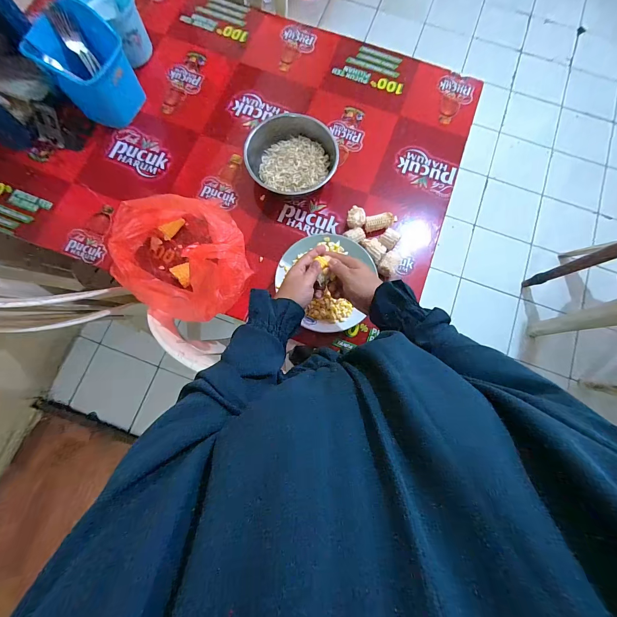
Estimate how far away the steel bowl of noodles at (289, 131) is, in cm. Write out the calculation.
Opposite edges: (243, 154), (339, 154)
Real size: about 21.8 cm
Size in the image = 339 - 243 = 96 px
Focal length: about 290 px
Depth = focal length * real size / size in the image = 290 * 21.8 / 96 = 65.9 cm
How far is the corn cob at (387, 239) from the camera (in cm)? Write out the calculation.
Opposite edges: (383, 246), (397, 231)
Real size: about 4.5 cm
Size in the image = sqrt((397 - 383)^2 + (246 - 231)^2) = 21 px
Depth = focal length * real size / size in the image = 290 * 4.5 / 21 = 62.1 cm
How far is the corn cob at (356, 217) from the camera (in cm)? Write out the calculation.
Opposite edges: (355, 205), (355, 228)
Real size: about 5.1 cm
Size in the image = 228 - 205 = 23 px
Depth = focal length * real size / size in the image = 290 * 5.1 / 23 = 64.3 cm
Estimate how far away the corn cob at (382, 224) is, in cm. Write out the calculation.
Opposite edges: (363, 226), (396, 218)
Real size: about 7.7 cm
Size in the image = sqrt((396 - 363)^2 + (226 - 218)^2) = 34 px
Depth = focal length * real size / size in the image = 290 * 7.7 / 34 = 65.7 cm
